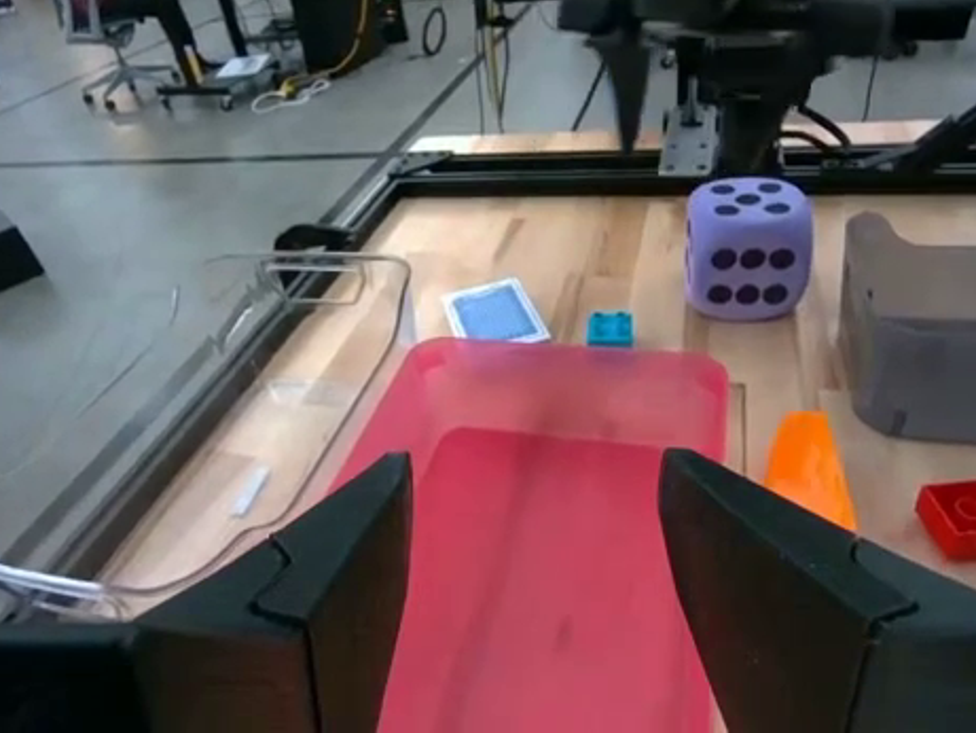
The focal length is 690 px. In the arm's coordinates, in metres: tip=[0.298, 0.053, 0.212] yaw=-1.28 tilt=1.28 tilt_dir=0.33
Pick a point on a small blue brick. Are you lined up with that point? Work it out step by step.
Small blue brick: at (610, 323)
Where the gripper would land, going straight down: below the picture
Offset right in the picture: about 0.056 m
Offset up in the picture: about 0.332 m
Picture right, in the arm's axes = (cos(yaw), sin(yaw)) = (cos(-1.28), sin(-1.28)) = (0.287, -0.958)
Picture up, in the arm's axes = (-sin(yaw), cos(yaw)) = (0.958, 0.287)
Move = offset right * picture right + offset up * picture up = 0.056 * (0.287, -0.958) + 0.332 * (0.958, 0.287) = (0.334, 0.042) m
Goal = tip + move = (0.298, 0.053) + (0.334, 0.042) = (0.632, 0.095) m
Distance to move = sqrt(0.334^2 + 0.042^2) = 0.337 m
Lined up (within 0.02 m)? 0.337 >= 0.02, so no
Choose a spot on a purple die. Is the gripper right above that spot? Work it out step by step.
Purple die: at (748, 255)
Where the gripper would land, going straight down: below the picture
Offset right in the picture: about 0.150 m
Offset up in the picture: about 0.333 m
Picture right, in the arm's axes = (cos(yaw), sin(yaw)) = (cos(-1.28), sin(-1.28)) = (0.287, -0.958)
Picture up, in the arm's axes = (-sin(yaw), cos(yaw)) = (0.958, 0.287)
Move = offset right * picture right + offset up * picture up = 0.150 * (0.287, -0.958) + 0.333 * (0.958, 0.287) = (0.362, -0.048) m
Goal = tip + move = (0.298, 0.053) + (0.362, -0.048) = (0.660, 0.005) m
Distance to move = sqrt(0.362^2 + (-0.048)^2) = 0.365 m
Lined up (within 0.02 m)? 0.365 >= 0.02, so no
